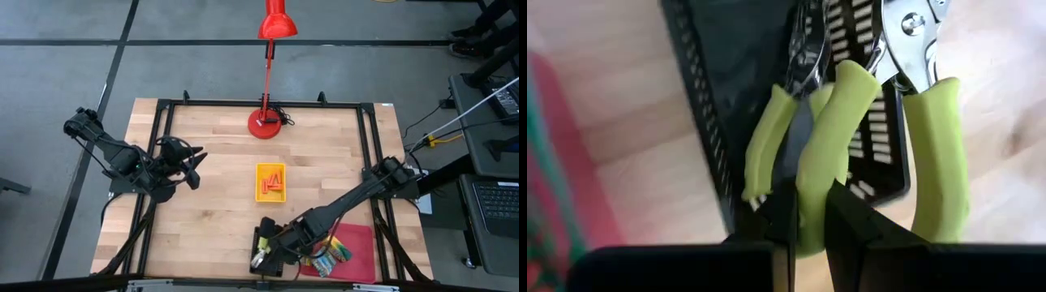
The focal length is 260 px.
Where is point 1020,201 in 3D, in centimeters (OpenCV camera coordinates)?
(27.2, 6.6, 30.2)

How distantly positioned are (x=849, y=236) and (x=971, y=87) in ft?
0.83

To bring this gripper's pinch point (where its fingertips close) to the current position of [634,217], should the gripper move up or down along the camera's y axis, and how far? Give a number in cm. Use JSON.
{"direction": "down", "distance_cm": 2.7}

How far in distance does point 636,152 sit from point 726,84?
0.228 ft

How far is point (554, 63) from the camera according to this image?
5.51 inches

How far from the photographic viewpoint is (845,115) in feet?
0.31

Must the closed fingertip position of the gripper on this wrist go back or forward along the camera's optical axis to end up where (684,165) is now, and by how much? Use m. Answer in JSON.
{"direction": "forward", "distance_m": 0.061}

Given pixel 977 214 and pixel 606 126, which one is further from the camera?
pixel 977 214

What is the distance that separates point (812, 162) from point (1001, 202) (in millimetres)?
309

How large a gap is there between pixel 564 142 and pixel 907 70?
0.18 meters

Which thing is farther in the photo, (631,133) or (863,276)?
(631,133)

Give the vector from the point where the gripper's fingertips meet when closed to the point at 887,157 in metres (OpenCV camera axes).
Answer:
(0.055, -0.010, 0.061)

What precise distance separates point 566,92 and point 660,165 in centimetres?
6.3

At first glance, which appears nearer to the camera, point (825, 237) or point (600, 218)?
point (825, 237)

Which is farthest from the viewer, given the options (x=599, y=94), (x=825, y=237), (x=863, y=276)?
(x=599, y=94)

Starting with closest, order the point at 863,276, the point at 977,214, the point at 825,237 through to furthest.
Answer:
the point at 863,276, the point at 825,237, the point at 977,214

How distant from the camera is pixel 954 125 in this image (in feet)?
0.32

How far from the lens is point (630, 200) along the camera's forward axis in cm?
16.2

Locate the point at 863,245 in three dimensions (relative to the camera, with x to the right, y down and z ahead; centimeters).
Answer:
(1.8, 2.3, 6.1)

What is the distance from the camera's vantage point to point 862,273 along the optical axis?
6.1 centimetres

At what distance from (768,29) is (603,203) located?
0.491 feet

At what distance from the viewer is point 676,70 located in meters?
0.16

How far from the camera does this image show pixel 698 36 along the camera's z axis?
6.33 inches

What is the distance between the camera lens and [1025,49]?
268 mm

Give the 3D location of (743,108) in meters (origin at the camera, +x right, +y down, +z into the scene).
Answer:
(-0.029, -0.024, 0.178)

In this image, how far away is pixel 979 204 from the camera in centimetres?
27.8

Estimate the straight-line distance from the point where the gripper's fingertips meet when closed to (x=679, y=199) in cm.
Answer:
10.4
